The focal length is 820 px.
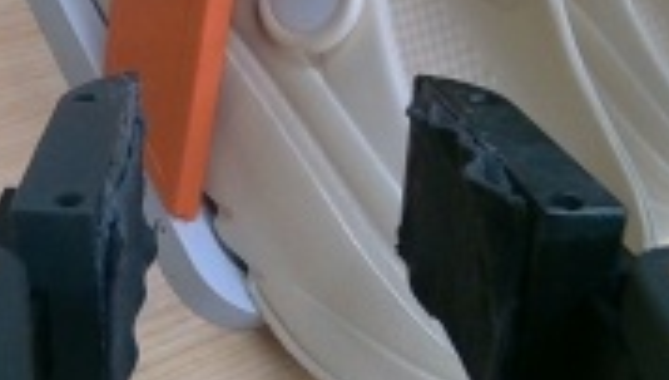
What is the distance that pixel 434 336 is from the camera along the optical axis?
16.7 centimetres

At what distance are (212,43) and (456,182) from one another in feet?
0.266

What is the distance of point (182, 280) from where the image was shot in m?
0.187

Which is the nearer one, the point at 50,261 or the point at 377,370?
the point at 50,261

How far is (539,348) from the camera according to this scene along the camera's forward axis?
8.6cm

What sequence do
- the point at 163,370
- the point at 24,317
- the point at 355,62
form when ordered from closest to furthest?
the point at 24,317
the point at 355,62
the point at 163,370

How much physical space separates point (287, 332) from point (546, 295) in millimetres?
109

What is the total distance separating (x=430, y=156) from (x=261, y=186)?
3.04 inches

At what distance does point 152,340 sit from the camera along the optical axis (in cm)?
18.2

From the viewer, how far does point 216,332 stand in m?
0.194

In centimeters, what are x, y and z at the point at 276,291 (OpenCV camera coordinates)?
(-1.3, 2.2, 18.2)

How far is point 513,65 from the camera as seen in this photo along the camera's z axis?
0.709 ft

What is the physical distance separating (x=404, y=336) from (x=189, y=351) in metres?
0.051

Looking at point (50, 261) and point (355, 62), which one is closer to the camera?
point (50, 261)

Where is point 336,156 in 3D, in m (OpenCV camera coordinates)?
(0.000, -0.007, 0.165)

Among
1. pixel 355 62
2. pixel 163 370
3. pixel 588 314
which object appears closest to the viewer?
pixel 588 314

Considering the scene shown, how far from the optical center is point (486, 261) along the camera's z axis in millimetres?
89

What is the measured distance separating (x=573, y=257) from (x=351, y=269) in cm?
8.8

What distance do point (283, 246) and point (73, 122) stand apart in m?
0.089

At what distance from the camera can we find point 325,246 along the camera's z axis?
0.169 meters

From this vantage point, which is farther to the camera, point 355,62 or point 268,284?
point 268,284

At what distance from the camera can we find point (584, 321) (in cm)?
8.5

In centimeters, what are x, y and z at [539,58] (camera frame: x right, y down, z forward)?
(5.0, -3.3, 21.2)
